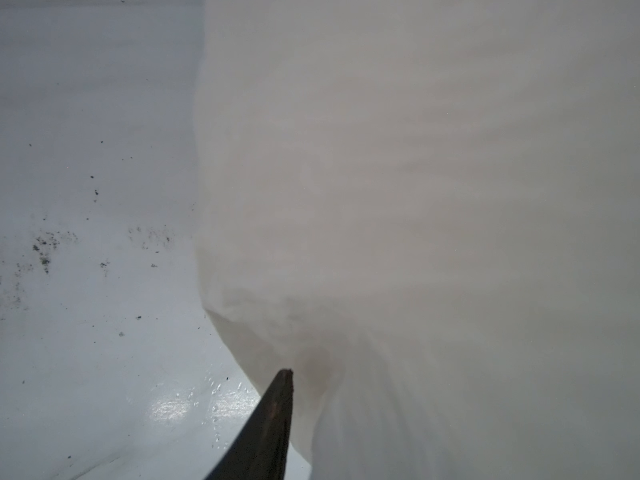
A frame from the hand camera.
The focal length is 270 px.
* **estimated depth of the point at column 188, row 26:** 0.225m.
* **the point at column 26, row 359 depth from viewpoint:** 0.196m.
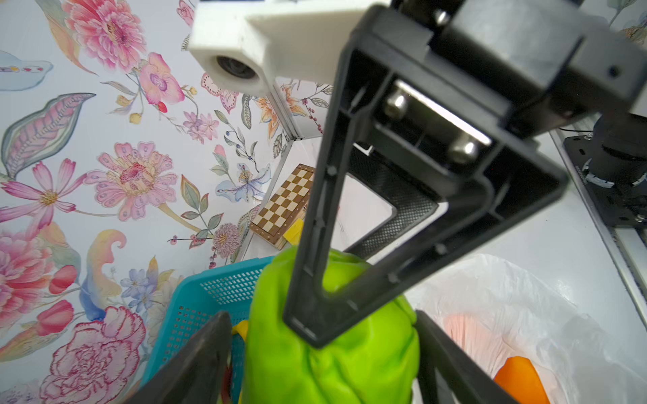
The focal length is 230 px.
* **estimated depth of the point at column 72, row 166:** 0.367m.
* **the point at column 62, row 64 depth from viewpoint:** 0.357m.
